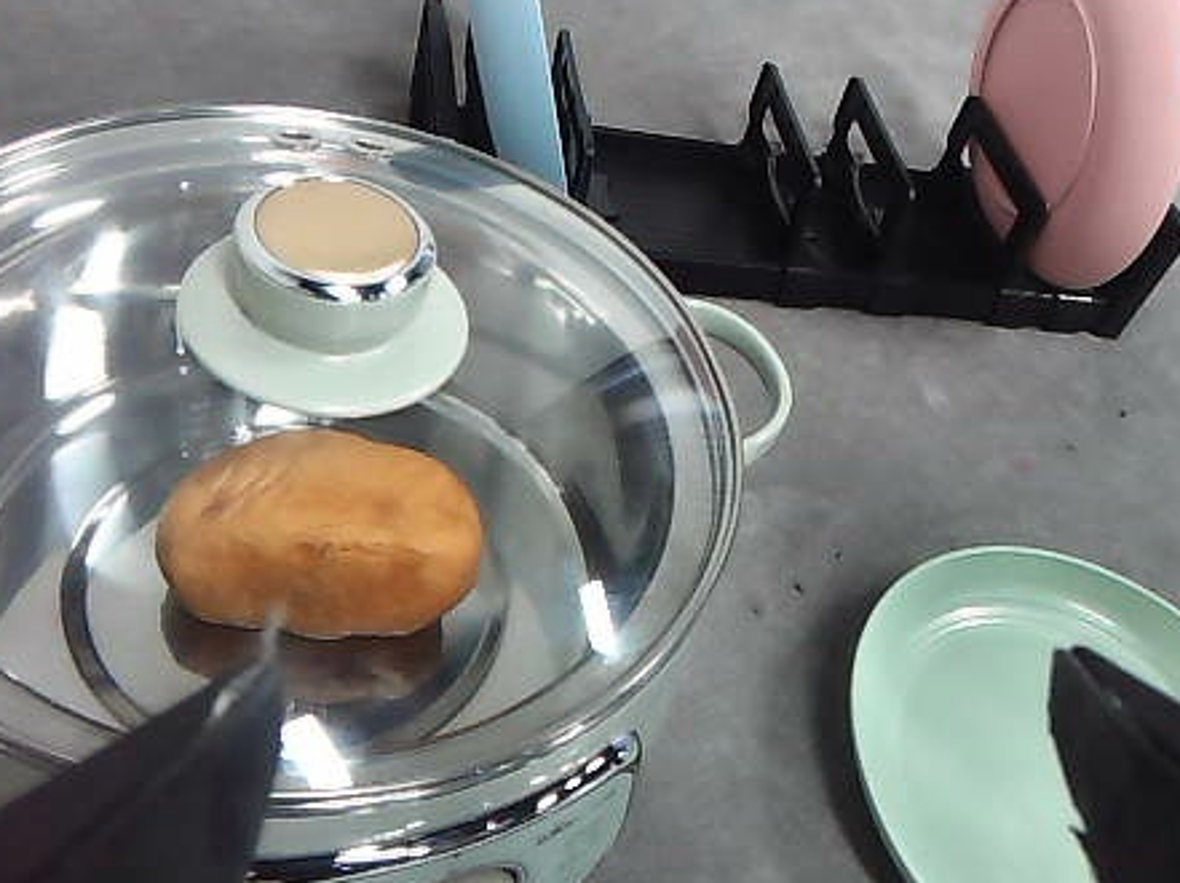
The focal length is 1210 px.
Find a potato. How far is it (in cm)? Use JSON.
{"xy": [338, 531], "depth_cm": 35.4}
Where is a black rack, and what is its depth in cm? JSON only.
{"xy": [766, 220], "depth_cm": 67.3}
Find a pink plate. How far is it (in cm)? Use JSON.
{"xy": [1087, 49], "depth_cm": 58.6}
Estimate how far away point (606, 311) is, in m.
0.412
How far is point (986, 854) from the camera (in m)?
0.448
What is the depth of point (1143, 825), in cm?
10.5
